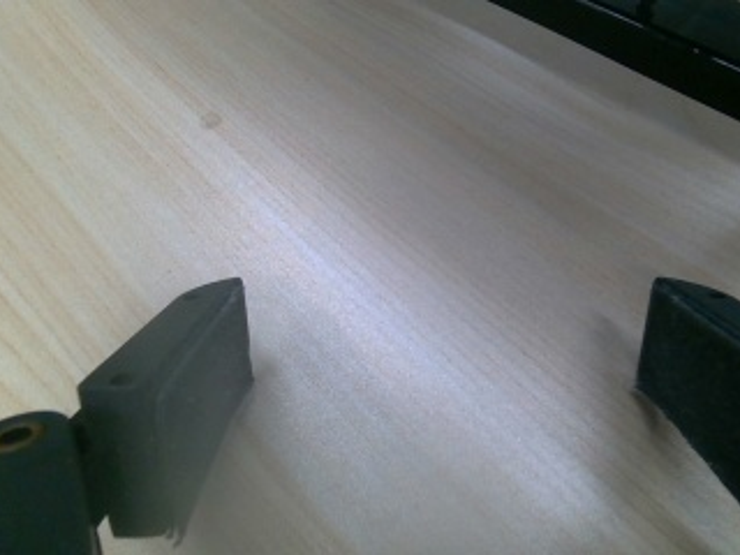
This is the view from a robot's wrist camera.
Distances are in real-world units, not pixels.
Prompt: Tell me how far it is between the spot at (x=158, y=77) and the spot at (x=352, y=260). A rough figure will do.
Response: 9 cm

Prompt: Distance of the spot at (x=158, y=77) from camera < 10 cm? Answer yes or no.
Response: No

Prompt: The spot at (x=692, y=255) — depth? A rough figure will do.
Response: 11 cm

